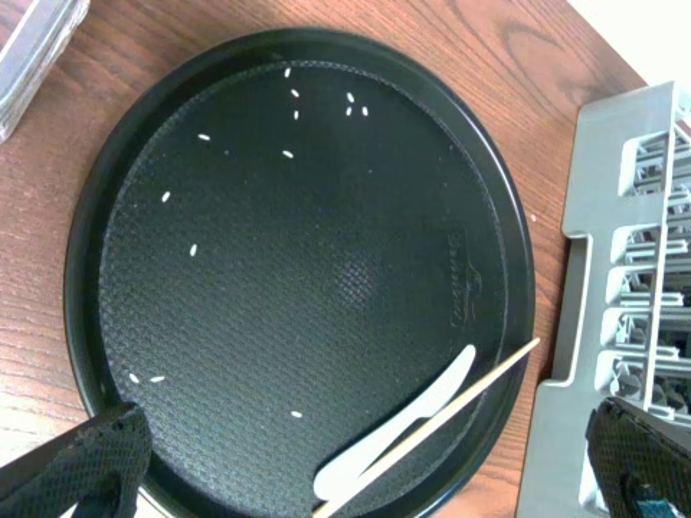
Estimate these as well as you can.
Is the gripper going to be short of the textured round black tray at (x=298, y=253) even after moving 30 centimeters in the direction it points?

No.

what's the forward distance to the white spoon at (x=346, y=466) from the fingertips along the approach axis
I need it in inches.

6.2 inches.

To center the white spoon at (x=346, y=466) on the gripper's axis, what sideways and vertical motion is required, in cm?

Left 1.7 centimeters; down 19.9 centimeters.

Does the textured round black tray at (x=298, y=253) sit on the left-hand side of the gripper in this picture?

Yes.

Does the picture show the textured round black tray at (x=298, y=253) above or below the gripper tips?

Above.

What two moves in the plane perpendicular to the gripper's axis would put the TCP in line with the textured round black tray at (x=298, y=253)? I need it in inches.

Left 1.9 inches; down 2.6 inches.

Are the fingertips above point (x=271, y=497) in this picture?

Yes.

